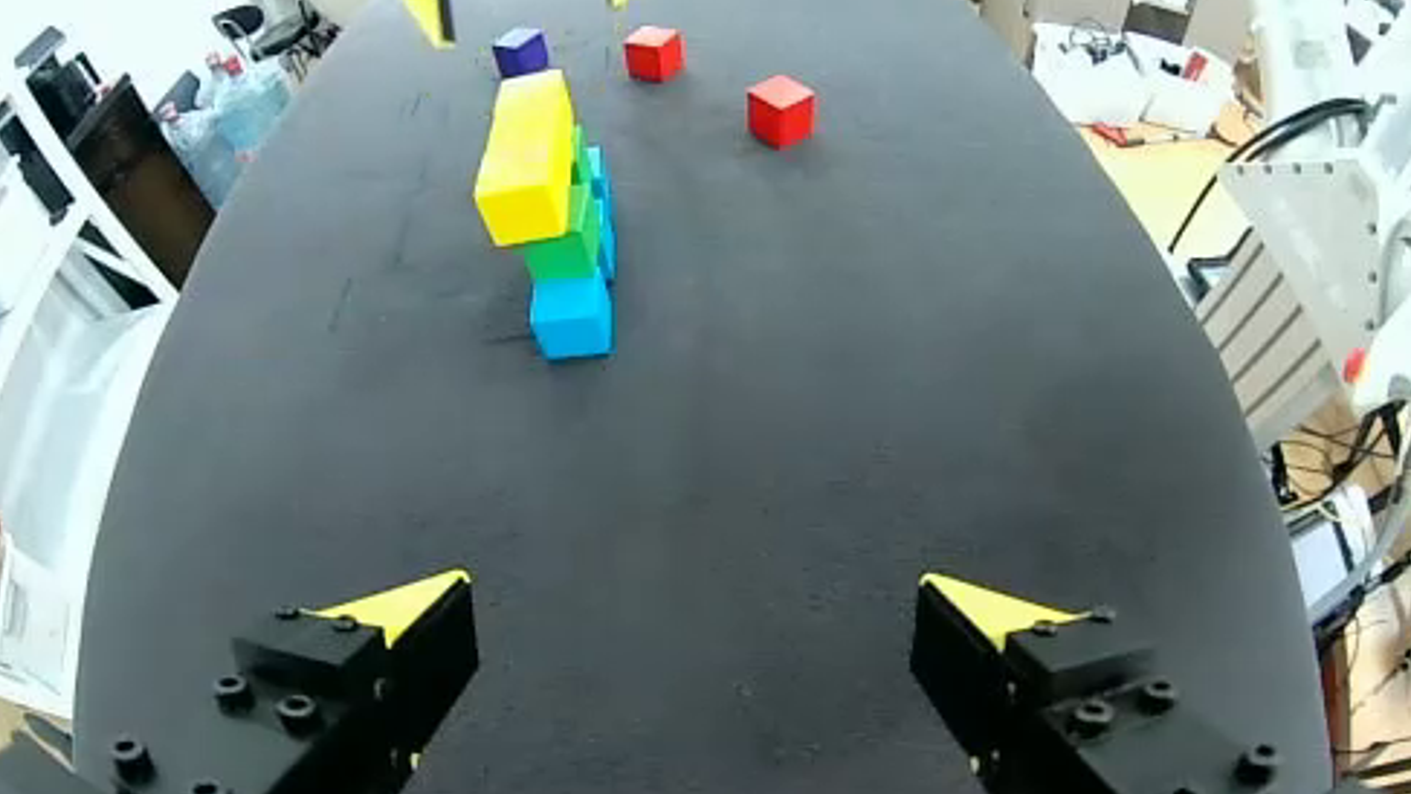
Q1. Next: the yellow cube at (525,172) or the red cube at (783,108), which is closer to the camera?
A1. Looks like the yellow cube.

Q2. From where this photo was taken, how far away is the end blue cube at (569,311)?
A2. That's 26.1 centimetres.

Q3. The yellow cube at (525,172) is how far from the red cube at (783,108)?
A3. The distance is about 17.7 centimetres.

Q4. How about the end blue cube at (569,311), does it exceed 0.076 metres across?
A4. no

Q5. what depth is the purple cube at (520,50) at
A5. The depth is 41.4 centimetres.

